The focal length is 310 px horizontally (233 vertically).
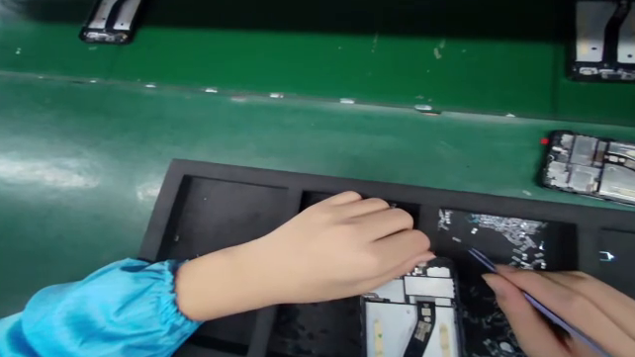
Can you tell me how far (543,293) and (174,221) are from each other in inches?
11.62

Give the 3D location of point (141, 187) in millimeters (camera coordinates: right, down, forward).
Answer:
(-193, 12, 328)

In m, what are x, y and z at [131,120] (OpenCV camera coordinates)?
(-0.219, -0.091, 0.339)

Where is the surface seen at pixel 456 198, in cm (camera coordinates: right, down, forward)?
(11.5, 2.1, 28.4)

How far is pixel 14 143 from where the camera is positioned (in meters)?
0.343

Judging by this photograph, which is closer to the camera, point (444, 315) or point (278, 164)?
point (444, 315)

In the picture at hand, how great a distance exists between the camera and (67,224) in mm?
320

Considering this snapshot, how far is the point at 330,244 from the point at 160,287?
0.437 feet

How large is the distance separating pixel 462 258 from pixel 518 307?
2.66 inches

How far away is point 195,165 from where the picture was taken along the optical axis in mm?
300

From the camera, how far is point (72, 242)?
1.030 feet

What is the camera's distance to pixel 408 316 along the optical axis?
26.9cm

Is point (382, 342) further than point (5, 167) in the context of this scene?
No

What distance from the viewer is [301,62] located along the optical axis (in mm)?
349

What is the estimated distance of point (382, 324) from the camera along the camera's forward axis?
27.0 cm

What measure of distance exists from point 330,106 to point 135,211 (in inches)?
10.22

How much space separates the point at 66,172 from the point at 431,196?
39.0 centimetres

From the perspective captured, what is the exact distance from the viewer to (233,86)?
1.146 ft

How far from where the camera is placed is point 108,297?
0.741 feet

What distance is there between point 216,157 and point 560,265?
1.097ft
